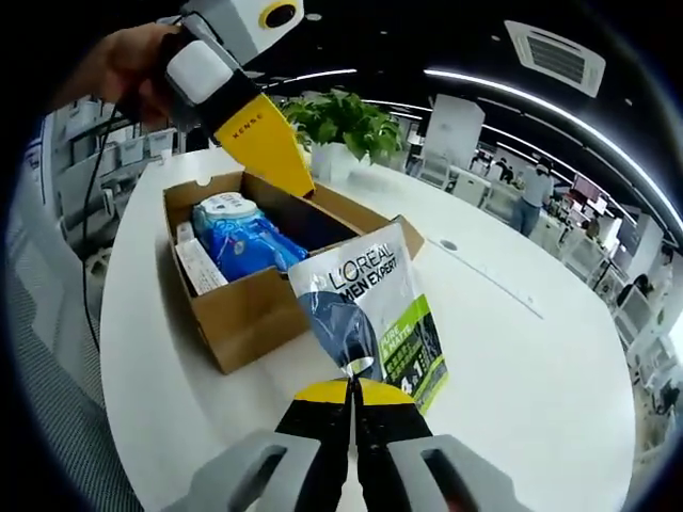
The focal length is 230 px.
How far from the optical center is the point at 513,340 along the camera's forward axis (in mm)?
250

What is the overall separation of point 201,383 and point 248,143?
0.599 feet

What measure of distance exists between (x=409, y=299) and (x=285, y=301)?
3.61 inches

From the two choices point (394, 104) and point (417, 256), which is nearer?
point (417, 256)

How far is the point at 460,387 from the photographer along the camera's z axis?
0.613 ft

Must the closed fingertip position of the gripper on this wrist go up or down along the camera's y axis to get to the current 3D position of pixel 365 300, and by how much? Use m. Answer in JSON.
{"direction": "up", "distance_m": 0.040}

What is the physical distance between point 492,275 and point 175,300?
518 millimetres

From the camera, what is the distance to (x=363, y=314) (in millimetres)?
126

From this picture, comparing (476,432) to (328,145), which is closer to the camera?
(476,432)

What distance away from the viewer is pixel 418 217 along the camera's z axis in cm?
55.8

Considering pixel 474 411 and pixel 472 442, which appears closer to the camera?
pixel 472 442

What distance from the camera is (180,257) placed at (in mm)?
167

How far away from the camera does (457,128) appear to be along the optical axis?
13.590 feet

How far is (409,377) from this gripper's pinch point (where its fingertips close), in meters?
0.035

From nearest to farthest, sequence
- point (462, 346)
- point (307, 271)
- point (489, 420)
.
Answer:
point (307, 271)
point (489, 420)
point (462, 346)

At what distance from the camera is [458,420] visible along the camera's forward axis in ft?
0.514

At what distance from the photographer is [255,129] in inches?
2.59

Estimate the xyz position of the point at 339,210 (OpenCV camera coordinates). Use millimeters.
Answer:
(-24, -116, 404)

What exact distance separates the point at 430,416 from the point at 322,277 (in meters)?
0.155

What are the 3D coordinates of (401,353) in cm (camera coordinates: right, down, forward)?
(3.2, 5.2, 13.9)

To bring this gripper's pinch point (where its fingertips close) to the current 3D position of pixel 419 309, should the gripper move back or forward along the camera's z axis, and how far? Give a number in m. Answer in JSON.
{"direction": "forward", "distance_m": 0.033}

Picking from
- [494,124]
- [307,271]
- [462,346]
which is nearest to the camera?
[307,271]

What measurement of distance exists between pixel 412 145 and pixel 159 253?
5.908 meters

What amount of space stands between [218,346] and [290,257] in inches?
4.10

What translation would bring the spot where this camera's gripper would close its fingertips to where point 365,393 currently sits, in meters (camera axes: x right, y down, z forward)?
(-0.006, -0.005, -0.042)

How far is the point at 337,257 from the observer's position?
4.89 inches

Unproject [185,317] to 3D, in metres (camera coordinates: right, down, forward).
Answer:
(-0.178, 0.047, 0.189)
